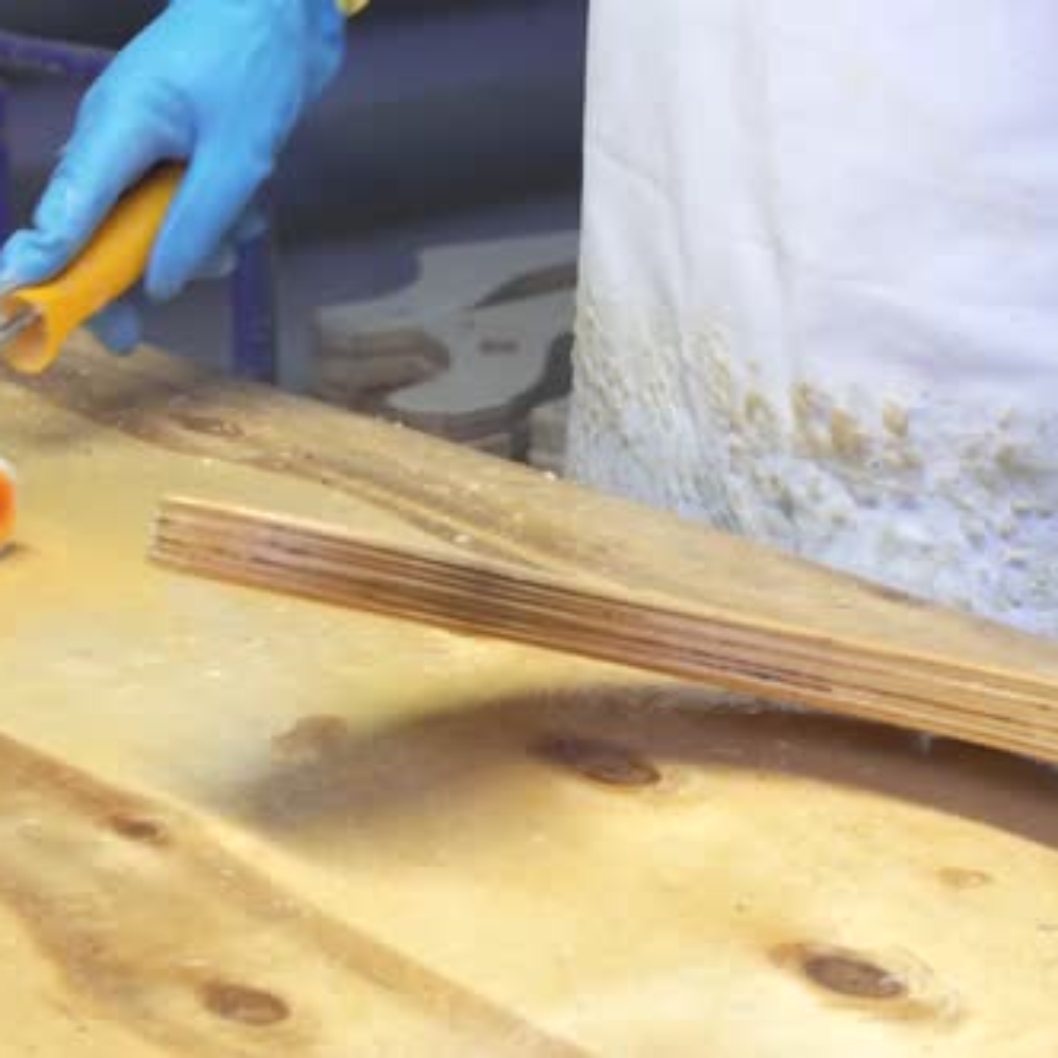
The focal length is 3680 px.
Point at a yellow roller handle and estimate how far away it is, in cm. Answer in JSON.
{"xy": [94, 272], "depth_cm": 175.9}
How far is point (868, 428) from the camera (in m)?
1.679
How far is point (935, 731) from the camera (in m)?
1.455
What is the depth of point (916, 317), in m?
1.646
